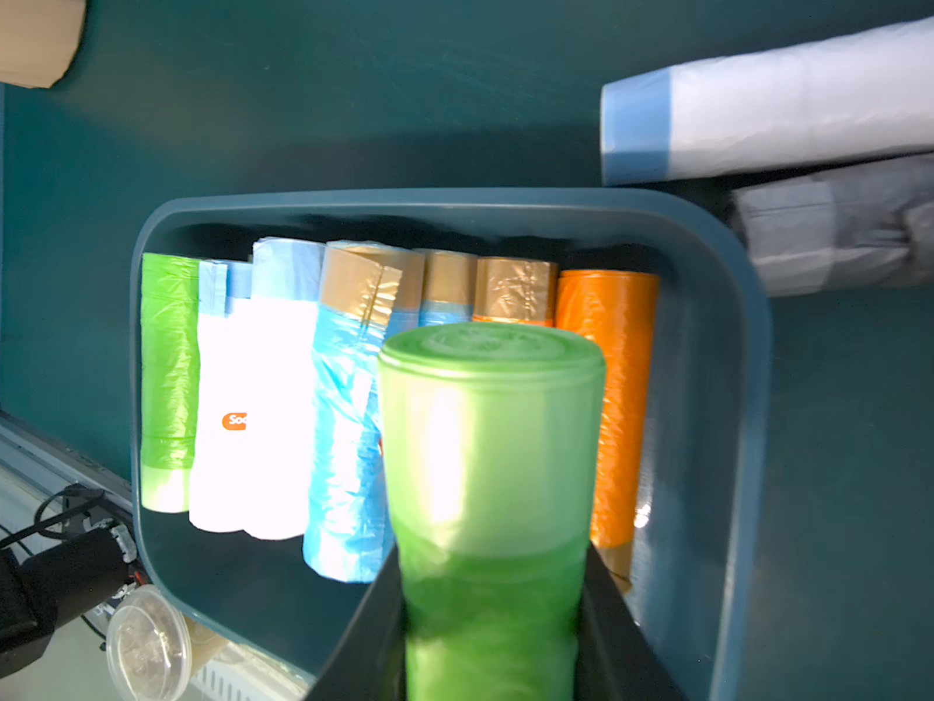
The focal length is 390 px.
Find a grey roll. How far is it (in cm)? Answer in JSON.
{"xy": [881, 224], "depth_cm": 14.5}
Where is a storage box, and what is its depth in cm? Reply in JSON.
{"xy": [741, 363], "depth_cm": 14.3}
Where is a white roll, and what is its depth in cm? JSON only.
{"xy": [821, 115], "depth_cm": 15.6}
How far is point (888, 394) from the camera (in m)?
0.181
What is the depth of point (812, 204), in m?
0.153
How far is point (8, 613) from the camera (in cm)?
29.6
